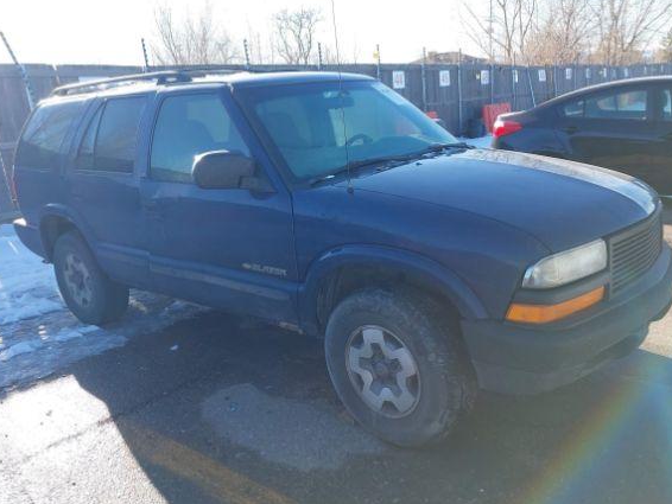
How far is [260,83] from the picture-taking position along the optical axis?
12.4 ft

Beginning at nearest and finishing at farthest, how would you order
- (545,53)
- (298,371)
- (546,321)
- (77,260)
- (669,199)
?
(546,321) → (298,371) → (77,260) → (669,199) → (545,53)

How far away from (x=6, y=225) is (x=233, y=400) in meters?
7.35

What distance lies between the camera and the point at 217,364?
164 inches

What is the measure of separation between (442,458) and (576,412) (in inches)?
33.9

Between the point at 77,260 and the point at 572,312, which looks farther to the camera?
the point at 77,260

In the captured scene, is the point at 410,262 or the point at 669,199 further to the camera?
the point at 669,199

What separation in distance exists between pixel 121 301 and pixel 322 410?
8.01 feet

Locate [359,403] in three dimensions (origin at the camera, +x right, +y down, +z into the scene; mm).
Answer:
(124, 818, 3133)

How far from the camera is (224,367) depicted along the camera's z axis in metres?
4.12

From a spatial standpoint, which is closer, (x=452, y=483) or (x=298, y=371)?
(x=452, y=483)

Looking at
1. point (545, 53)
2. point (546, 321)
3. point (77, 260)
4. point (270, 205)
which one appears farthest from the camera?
point (545, 53)

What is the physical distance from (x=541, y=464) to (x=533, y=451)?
11cm

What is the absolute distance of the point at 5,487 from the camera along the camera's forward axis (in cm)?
298

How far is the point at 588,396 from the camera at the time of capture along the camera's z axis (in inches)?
132

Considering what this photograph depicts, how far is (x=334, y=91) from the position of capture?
4023mm

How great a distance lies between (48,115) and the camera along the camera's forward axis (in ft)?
17.2

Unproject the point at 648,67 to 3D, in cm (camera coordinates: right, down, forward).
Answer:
(1721, -1019, 3259)

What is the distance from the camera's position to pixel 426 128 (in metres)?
4.18

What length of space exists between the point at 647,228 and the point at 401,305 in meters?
1.43

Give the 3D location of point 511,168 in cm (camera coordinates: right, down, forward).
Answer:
(99, -47, 334)

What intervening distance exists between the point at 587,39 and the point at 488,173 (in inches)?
1493

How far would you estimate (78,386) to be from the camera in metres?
4.02
